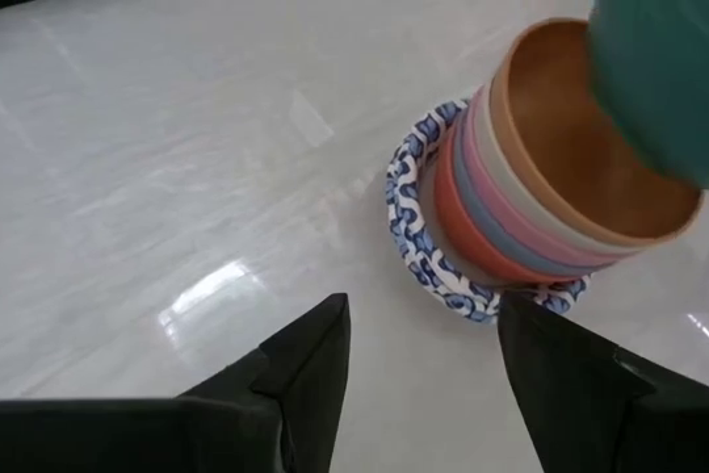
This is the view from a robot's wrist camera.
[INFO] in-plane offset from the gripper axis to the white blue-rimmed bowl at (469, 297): right 35 mm / down 53 mm
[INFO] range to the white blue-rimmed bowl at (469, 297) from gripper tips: 127 mm
